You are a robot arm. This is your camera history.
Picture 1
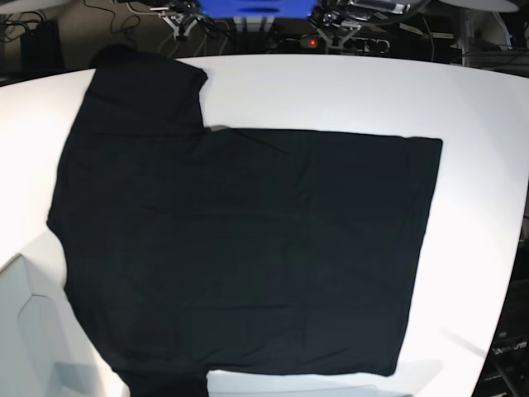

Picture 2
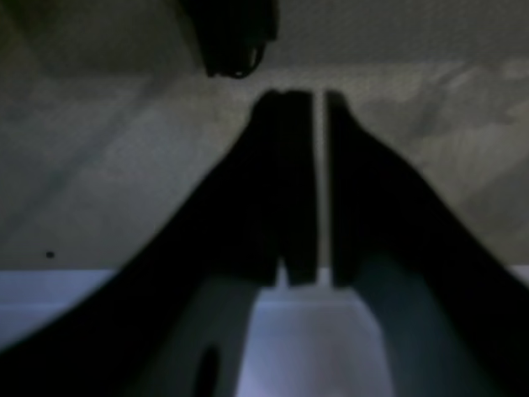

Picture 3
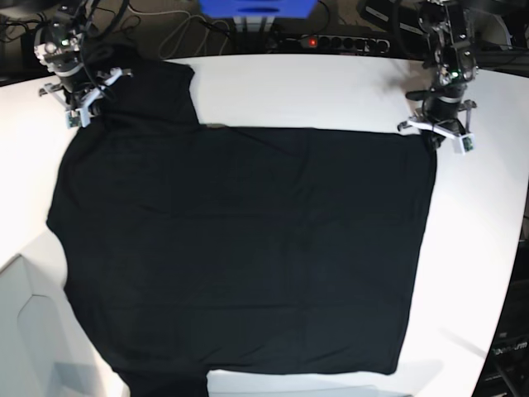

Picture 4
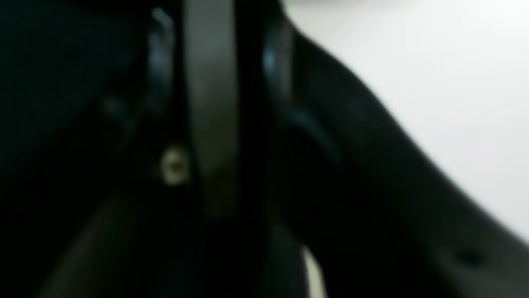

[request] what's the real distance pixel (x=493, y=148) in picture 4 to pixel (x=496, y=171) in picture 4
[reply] 0.2 inches
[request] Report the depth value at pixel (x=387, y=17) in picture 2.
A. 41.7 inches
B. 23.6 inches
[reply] B
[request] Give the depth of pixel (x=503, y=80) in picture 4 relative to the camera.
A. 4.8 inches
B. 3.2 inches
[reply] A
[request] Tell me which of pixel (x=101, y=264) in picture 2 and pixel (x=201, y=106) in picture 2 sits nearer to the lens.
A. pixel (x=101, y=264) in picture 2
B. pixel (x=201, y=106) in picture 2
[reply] B
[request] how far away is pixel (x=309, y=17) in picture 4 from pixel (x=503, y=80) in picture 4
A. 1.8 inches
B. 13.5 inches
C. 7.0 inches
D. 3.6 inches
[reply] A
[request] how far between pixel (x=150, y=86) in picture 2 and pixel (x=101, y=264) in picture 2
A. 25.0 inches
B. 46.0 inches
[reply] A
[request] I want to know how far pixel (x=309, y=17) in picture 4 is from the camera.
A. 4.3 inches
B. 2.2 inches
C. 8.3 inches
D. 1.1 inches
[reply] A
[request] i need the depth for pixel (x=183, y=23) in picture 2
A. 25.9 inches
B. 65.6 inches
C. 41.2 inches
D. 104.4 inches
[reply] A
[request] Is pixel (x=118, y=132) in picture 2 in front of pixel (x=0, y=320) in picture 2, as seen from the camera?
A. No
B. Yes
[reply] B
